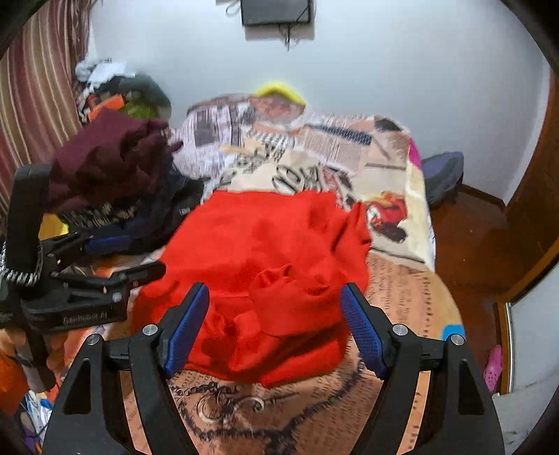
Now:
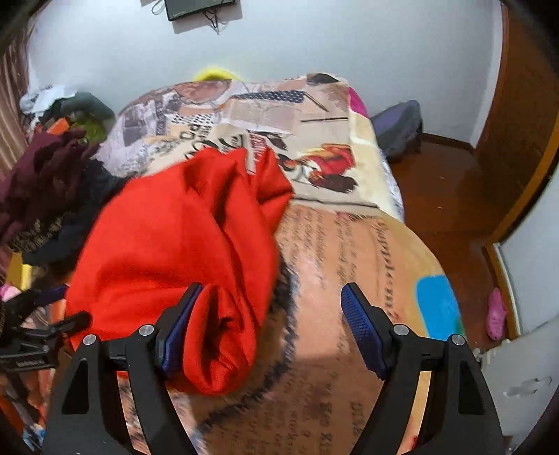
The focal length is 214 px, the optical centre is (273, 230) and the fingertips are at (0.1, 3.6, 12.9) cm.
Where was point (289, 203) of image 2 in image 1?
[368, 252]
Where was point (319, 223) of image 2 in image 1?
[389, 273]
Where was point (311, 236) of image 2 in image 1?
[384, 282]
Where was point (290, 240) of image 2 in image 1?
[369, 283]
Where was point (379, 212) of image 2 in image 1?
[424, 267]
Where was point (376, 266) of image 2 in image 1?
[420, 311]
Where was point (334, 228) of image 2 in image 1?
[398, 278]
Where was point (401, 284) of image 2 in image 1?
[434, 327]
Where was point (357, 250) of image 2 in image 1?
[410, 297]
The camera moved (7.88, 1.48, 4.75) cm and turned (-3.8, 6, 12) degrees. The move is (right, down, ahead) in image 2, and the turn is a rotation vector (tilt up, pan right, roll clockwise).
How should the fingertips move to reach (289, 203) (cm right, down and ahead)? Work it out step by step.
In image 1: (368, 252)
Lens distortion: too large to triangulate
Estimated depth ≈ 21.7 cm
Right of the camera = (x - centre x) × depth / focal length = (289 - 273) × 21.7 / 214 = 1.6 cm
Down from the camera = (y - centre y) × depth / focal length = (203 - 230) × 21.7 / 214 = -2.7 cm
From the fingertips = (right, down, depth) - fingertips = (1.6, -2.7, 21.7) - (0.1, 3.6, 12.9) = (1.5, -6.3, 8.8) cm
If I closed now, would that point be between the fingertips? no
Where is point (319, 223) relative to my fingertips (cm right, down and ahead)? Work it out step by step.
In image 1: (389, 273)
Lens distortion: too large to triangulate
Estimated depth ≈ 20.1 cm
Right of the camera = (x - centre x) × depth / focal length = (319 - 273) × 20.1 / 214 = 4.3 cm
Down from the camera = (y - centre y) × depth / focal length = (223 - 230) × 20.1 / 214 = -0.7 cm
From the fingertips = (right, down, depth) - fingertips = (4.3, -0.7, 20.1) - (0.1, 3.6, 12.9) = (4.2, -4.3, 7.2) cm
If I closed now, would that point be between the fingertips? no
